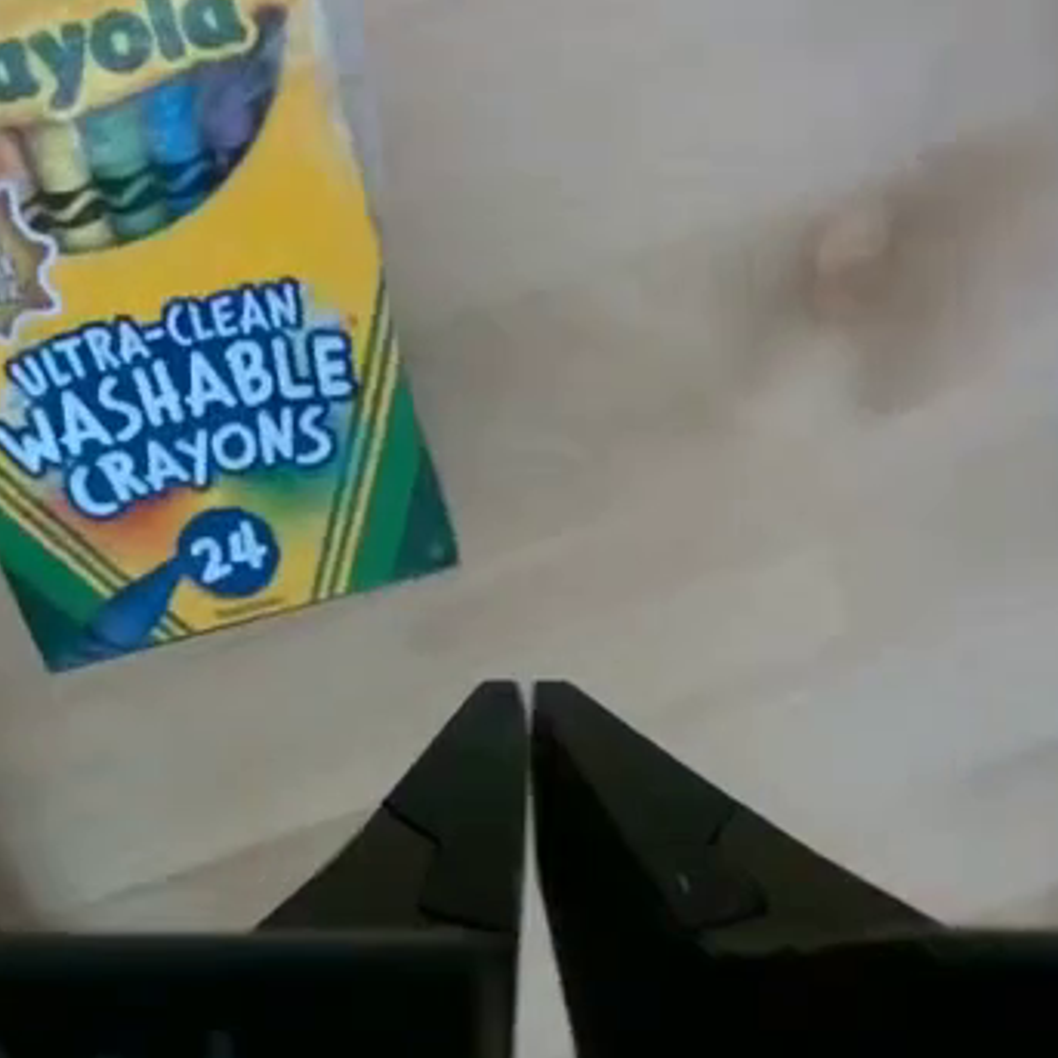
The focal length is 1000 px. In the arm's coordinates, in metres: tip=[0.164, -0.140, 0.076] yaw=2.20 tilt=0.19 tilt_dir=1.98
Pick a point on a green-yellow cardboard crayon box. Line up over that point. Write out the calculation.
Green-yellow cardboard crayon box: at (81, 146)
Going straight down, the gripper lands at: (421, 547)
Error right in the image ≈ -0.045 m
Error up in the image ≈ 0.060 m
Image right, in the arm's axes = (cos(yaw), sin(yaw)) = (cos(2.20), sin(2.20)) = (-0.589, 0.808)
Image up, in the arm's axes = (-sin(yaw), cos(yaw)) = (-0.808, -0.589)
Move = error right × image right + error up × image up = -0.045 × (-0.589, 0.808) + 0.060 × (-0.808, -0.589) = (-0.022, -0.072) m
Target = tip + move = (0.164, -0.140) + (-0.022, -0.072) = (0.142, -0.212) m
Length of the move = √((-0.022)² + (-0.072)²) = 0.075 m
Lined up to begin with (within 0.02 m)? 0.075 ≥ 0.02, so no
